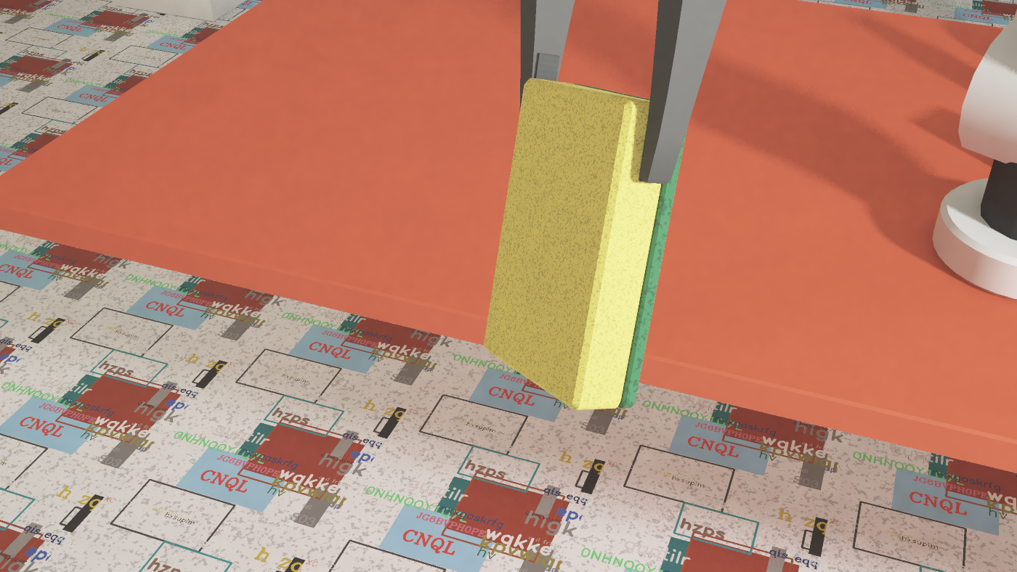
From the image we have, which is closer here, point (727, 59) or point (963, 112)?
point (963, 112)

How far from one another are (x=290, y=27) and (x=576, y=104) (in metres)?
0.902

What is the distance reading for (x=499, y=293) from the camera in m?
0.450

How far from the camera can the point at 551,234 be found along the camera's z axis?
41.7 cm

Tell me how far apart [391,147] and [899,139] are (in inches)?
18.46

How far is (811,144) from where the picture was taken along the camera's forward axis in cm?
102.3

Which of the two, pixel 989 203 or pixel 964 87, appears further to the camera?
pixel 964 87

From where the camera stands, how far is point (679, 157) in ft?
1.291

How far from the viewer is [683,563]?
1.517m

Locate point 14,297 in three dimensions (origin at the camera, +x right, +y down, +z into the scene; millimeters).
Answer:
(-890, 20, 2008)

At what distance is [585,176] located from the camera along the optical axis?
0.398 m

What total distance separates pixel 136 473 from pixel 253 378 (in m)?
0.255

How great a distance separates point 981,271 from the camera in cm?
82.7

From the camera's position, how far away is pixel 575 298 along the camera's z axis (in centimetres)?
40.2

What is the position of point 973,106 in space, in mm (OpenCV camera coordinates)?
(332, -129, 797)

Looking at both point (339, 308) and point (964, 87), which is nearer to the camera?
point (339, 308)

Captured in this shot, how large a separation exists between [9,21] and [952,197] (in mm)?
2842
